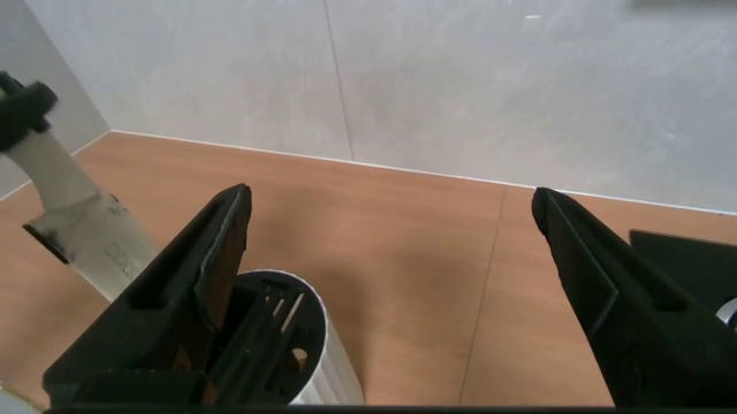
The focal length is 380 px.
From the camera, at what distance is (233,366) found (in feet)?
0.93

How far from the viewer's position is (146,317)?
0.07 m

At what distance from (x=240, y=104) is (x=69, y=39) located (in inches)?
18.98

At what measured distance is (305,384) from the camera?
284 millimetres

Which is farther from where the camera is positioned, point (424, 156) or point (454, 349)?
point (424, 156)

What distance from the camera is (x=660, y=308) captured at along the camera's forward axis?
0.08 meters

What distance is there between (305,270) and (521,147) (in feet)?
1.34

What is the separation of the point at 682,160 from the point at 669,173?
0.03 metres

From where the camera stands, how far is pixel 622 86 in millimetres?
507

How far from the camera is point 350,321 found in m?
0.52

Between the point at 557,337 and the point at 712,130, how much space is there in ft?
1.16

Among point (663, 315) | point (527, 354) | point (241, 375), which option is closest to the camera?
point (663, 315)

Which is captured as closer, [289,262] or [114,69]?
[289,262]

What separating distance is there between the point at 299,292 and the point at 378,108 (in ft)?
1.44

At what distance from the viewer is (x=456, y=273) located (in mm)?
559

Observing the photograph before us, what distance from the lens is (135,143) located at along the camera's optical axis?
1.05m

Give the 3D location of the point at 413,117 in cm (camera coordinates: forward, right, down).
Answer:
(66.8, 8.6, -15.7)

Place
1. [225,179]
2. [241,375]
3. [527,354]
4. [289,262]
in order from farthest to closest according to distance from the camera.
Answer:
[225,179]
[289,262]
[527,354]
[241,375]

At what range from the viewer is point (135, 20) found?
0.77 meters

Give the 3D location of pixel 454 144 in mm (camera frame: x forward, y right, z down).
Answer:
(674, 159, -111)

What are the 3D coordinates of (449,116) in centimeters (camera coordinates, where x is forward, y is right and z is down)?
(63.9, 14.3, -15.3)

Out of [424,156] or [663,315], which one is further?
[424,156]
